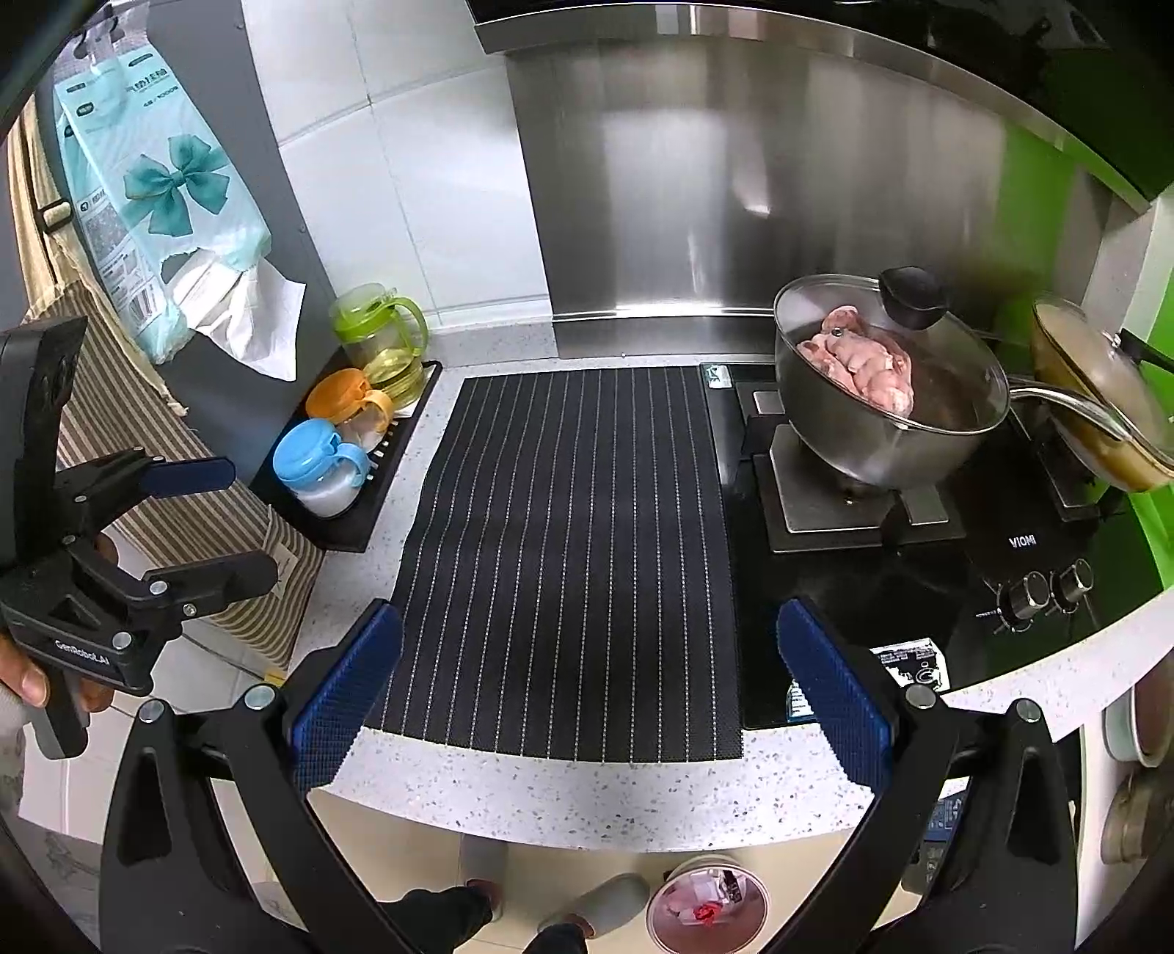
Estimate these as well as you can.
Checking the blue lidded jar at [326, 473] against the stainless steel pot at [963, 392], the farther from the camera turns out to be the blue lidded jar.
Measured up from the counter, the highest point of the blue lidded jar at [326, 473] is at 8.9 cm.
